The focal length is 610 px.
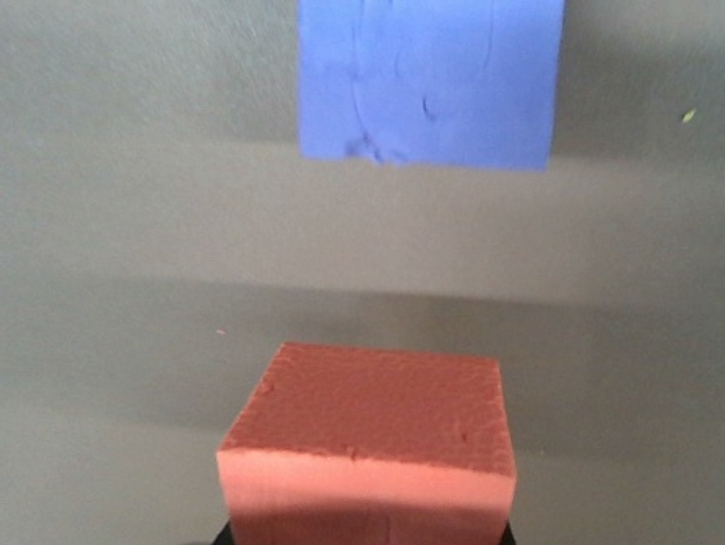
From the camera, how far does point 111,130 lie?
220 millimetres

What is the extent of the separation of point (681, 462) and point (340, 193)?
0.171 m

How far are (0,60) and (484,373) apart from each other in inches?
7.58

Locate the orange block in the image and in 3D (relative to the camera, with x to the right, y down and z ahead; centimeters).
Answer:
[368, 492], at (0.1, 4.0, 10.9)

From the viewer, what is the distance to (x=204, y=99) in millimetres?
211

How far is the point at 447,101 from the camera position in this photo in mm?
145

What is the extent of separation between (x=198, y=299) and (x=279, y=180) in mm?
58

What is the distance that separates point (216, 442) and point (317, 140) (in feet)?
0.520

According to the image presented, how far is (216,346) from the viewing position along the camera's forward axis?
24.3cm

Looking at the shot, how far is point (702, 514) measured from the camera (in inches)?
9.26

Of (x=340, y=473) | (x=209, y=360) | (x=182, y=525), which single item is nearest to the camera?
(x=340, y=473)

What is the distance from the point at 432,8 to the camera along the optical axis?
139 mm

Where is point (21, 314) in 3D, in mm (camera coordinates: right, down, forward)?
(-135, 17, 251)

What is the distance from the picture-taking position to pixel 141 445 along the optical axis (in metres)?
0.265

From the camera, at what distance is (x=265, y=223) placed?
22.2cm

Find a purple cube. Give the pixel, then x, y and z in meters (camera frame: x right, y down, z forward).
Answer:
[428, 43], at (0.015, -0.053, 0.142)

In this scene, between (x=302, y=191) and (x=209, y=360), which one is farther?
(x=209, y=360)

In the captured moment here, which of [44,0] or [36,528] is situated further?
[36,528]

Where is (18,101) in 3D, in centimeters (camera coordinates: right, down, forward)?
(-11.8, -5.8, 22.1)
